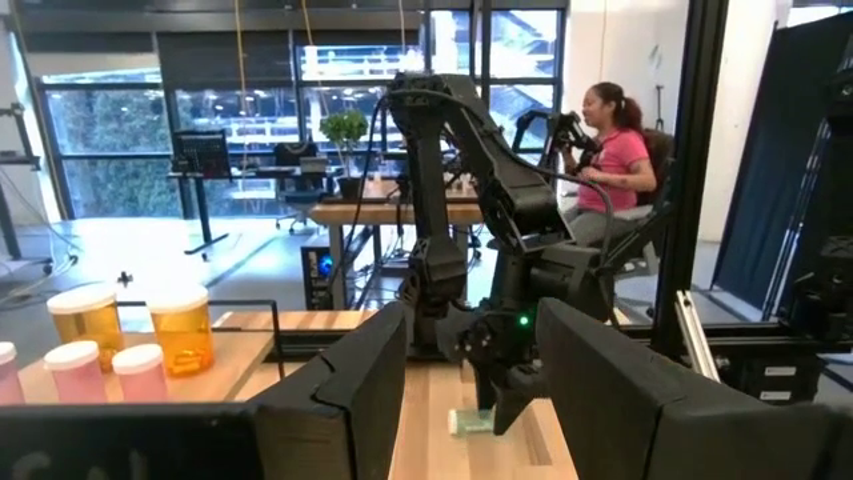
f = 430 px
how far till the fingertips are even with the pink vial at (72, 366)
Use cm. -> 12.9 centimeters in the pointing direction.
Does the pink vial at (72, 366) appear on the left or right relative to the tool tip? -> I'm going with left.
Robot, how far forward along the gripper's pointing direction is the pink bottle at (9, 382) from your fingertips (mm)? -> Estimated 135 millimeters.
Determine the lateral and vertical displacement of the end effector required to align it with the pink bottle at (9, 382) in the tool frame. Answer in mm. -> It's 286 millimeters to the left and 125 millimeters down in the gripper's frame.
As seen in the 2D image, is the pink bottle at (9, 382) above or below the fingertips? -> In the 2D image, the pink bottle at (9, 382) is below the fingertips.
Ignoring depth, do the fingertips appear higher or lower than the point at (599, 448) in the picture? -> In the picture, the fingertips appear higher than the point at (599, 448).
